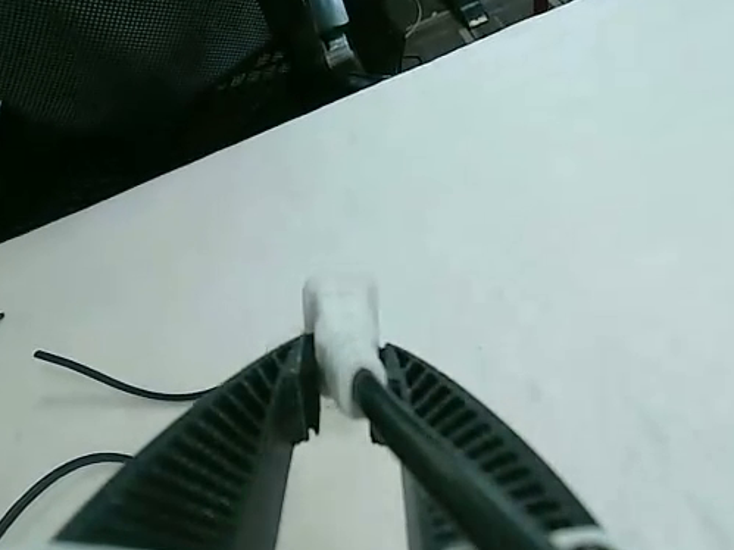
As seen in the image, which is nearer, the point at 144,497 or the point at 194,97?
the point at 144,497

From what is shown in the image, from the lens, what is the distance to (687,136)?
318 millimetres

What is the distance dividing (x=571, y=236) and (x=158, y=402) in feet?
0.699

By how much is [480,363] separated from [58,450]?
212 mm

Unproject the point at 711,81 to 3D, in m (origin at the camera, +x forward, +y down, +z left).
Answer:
(0.332, -0.095, -0.169)

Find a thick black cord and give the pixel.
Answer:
(418, 438)

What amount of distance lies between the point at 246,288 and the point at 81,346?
9.8 centimetres

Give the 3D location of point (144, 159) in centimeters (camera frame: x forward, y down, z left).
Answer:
(58.4, -10.2, 19.6)

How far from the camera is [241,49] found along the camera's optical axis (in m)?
0.545

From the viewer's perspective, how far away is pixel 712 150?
309 mm

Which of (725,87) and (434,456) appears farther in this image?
(725,87)

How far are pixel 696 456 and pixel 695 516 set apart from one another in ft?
0.069

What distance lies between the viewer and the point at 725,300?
0.882 ft

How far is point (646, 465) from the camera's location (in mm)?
244

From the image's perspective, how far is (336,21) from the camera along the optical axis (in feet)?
1.927

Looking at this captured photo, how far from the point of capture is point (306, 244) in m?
0.352

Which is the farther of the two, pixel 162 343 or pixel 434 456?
pixel 162 343

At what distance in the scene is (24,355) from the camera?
372 millimetres
